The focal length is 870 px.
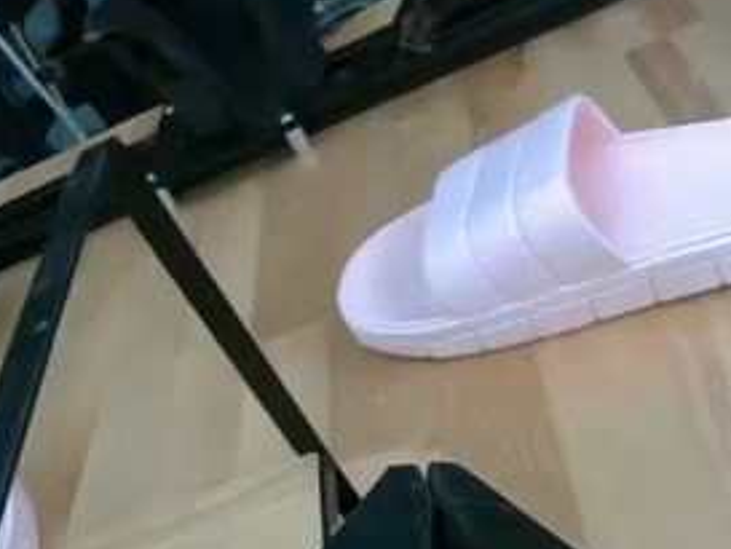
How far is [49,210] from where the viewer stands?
676 millimetres

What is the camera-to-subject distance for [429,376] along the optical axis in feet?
1.266

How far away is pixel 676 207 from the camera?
1.170 ft

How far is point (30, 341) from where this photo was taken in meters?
0.163

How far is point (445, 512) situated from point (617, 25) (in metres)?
0.521

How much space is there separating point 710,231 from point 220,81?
8.20 inches

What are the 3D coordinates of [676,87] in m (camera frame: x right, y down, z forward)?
(0.165, -0.099, 0.481)

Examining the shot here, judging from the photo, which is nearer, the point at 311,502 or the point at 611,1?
the point at 311,502

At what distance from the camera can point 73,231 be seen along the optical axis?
194 mm

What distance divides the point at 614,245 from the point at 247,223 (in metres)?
0.280

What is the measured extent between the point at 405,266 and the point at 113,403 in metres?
0.188

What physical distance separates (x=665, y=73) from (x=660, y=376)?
22.4cm

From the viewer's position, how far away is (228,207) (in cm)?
59.1

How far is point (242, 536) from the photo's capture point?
29.7cm

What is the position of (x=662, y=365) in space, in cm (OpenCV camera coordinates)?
(11.4, 3.6, 33.8)

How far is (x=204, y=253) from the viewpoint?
21.98 inches

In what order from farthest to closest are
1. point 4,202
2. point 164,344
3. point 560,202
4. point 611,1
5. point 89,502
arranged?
point 4,202, point 611,1, point 164,344, point 89,502, point 560,202

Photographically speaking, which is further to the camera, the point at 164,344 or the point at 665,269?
the point at 164,344

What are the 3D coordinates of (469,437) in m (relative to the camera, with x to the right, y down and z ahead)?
(0.042, 0.066, 0.348)

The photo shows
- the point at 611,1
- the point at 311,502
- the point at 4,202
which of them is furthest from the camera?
the point at 4,202

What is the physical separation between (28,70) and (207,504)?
74.2 cm

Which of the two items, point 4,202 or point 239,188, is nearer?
point 239,188

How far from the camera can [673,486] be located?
296 mm
